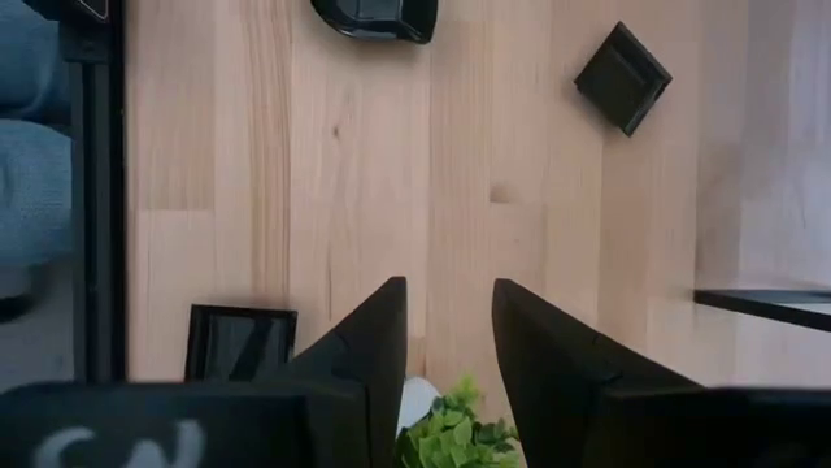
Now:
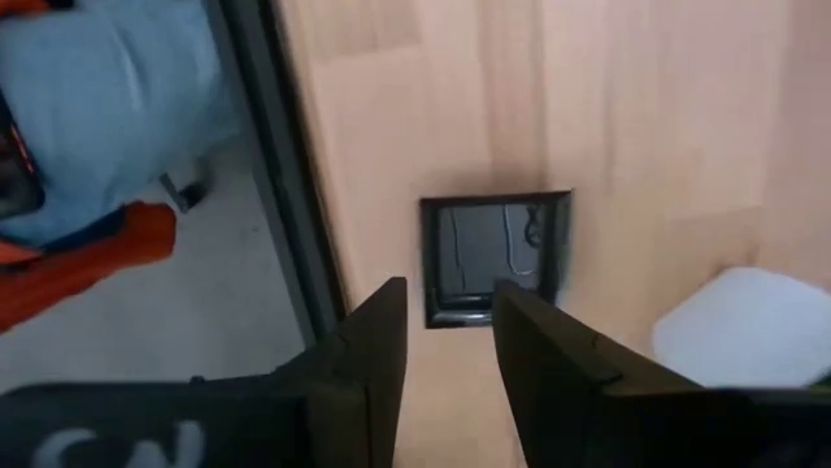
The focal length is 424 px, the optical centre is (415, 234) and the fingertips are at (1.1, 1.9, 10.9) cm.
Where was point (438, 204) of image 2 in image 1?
[208, 312]
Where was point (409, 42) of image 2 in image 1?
[207, 206]
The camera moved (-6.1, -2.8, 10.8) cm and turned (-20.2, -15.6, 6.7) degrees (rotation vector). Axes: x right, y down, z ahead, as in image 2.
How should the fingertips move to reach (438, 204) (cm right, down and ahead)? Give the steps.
Match in image 1: (208, 312)
Lens distortion: small
Corrected for the turn = (208, 312) rotated by (20.2, 15.6, -6.7) degrees = (340, 175)
Parallax in x = 340 - 438 = -98 px
Pixels from centre = 340 - 415 = -75 px
Depth = (focal length * move right - pixels from centre * move ahead) / parallax = (424 * (-6.1) - (-75) * 10.8) / (-98) = (-2586.4 - (-810)) / (-98) = -1776.4 / (-98) = 18.1 cm
Right of the camera = (x - centre x) * depth / focal length = (438 - 415) * 18.1 / 424 = 1.0 cm
Down from the camera = (y - centre y) * depth / focal length = (204 - 234) * 18.1 / 424 = -1.3 cm
From the fingertips = (right, down, depth) - fingertips = (1.0, -1.3, 18.1) - (1.1, 1.9, 10.9) = (-0.1, -3.2, 7.2) cm
Between the fingers? no
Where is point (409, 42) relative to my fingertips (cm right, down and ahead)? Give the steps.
Match in image 1: (207, 206)
Lens distortion: small
Corrected for the turn = (207, 206) rotated by (20.2, 15.6, -6.7) degrees = (316, 74)
Parallax in x = 316 - 409 = -93 px
Pixels from centre = 316 - 415 = -99 px
Depth = (focal length * move right - pixels from centre * move ahead) / parallax = (424 * (-6.1) - (-99) * 10.8) / (-93) = (-2586.4 - (-1069.2)) / (-93) = -1517.2 / (-93) = 16.3 cm
Right of the camera = (x - centre x) * depth / focal length = (409 - 415) * 16.3 / 424 = -0.2 cm
Down from the camera = (y - centre y) * depth / focal length = (42 - 234) * 16.3 / 424 = -7.4 cm
From the fingertips = (right, down, depth) - fingertips = (-0.2, -7.4, 16.3) - (1.1, 1.9, 10.9) = (-1.3, -9.3, 5.4) cm
Between the fingers? no
